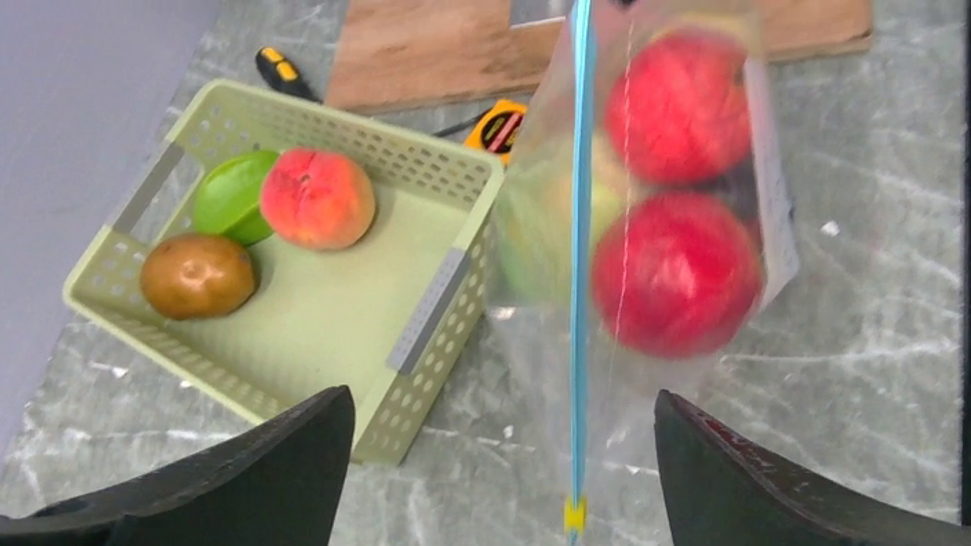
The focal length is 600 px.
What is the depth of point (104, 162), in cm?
56.8
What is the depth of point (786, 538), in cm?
7.4
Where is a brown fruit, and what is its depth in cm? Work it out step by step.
Position in the image: (199, 283)
Opposite edges: (194, 233), (200, 318)
Span in the image = √((200 - 194)² + (318 - 233)²) = 85 px
Physical span ≈ 6.5 cm
Distance from the camera = focal length · physical span / span in the image = 600 · 6.5 / 85 = 45.9 cm
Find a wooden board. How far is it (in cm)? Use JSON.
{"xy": [429, 51], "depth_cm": 51.4}
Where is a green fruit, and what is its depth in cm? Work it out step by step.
Position in the image: (226, 214)
Opposite edges: (231, 239), (237, 157)
Span in the image = √((237 - 231)² + (239 - 157)²) = 82 px
Physical span ≈ 6.5 cm
Distance from the camera = focal length · physical span / span in the image = 600 · 6.5 / 82 = 47.6 cm
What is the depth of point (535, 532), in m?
0.364
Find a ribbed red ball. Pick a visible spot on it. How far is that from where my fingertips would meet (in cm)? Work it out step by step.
Where the fingertips would meet: pixel (503, 404), depth ≈ 14.9 cm
Ribbed red ball: pixel (677, 104), depth ≈ 24.5 cm
Forward = object depth - fingertip depth = 24.5 - 14.9 = 9.6 cm
Right of the fingertips ≈ 6.8 cm
Down from the fingertips ≈ -11.3 cm
Total distance = √(forward² + right² + down²) = √(9.6² + 6.8² + (-11.3)²) = 16.3 cm
